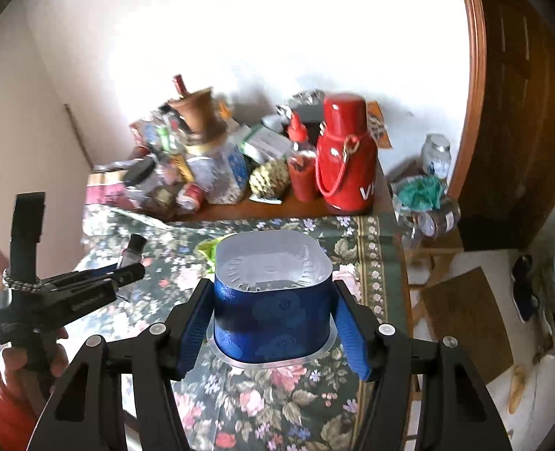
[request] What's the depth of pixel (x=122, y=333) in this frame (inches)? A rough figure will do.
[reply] Depth: 13 in.
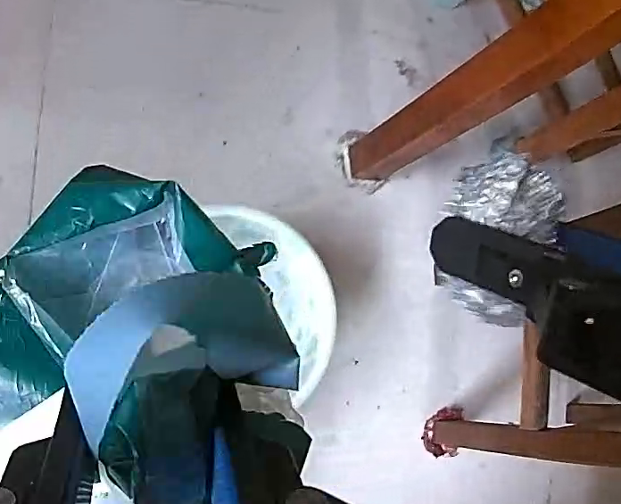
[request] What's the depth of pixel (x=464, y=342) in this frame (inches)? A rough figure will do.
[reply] Depth: 29 in.
